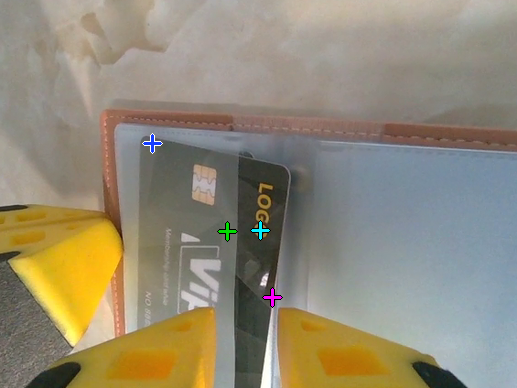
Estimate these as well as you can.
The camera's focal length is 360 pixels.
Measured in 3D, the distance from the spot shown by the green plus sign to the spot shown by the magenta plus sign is 2.3 centimetres.
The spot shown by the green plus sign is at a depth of 10.5 centimetres.
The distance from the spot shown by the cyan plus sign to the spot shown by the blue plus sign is 4.6 centimetres.
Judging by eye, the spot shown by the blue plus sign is 11.5 centimetres from the camera.
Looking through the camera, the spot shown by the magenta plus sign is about 10.2 centimetres away.
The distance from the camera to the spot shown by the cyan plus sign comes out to 9.9 centimetres.
